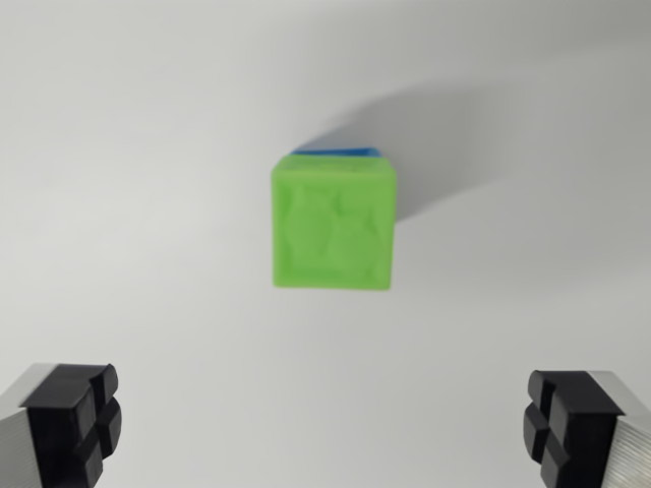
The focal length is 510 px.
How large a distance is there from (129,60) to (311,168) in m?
0.15

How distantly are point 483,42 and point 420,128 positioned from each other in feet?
0.19

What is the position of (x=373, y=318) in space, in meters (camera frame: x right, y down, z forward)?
(0.028, 0.050, 0.351)

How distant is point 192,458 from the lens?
1.260 ft

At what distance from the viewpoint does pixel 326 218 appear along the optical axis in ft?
0.74

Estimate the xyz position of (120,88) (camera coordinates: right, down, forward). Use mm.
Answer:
(-127, -93, 309)

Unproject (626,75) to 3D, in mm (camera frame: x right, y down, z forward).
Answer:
(172, -100, 304)

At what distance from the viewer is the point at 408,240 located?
1.097 ft

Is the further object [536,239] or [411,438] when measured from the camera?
[411,438]

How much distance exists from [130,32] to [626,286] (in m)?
0.35

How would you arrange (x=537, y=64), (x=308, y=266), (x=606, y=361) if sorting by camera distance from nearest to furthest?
1. (x=308, y=266)
2. (x=537, y=64)
3. (x=606, y=361)

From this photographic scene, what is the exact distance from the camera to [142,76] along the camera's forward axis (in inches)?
12.07

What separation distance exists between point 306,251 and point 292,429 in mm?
198

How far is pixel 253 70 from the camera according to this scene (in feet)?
1.00

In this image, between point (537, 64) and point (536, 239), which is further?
point (536, 239)

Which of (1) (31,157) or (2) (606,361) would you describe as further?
(2) (606,361)

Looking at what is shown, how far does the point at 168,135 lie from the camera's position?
0.32 metres

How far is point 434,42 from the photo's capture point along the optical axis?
30.0 cm

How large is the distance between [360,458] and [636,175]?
269 millimetres

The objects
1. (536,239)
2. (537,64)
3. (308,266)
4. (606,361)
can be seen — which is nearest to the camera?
(308,266)

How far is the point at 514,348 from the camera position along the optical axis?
35.6 centimetres

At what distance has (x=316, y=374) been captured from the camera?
36.3cm

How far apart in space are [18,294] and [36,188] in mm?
76
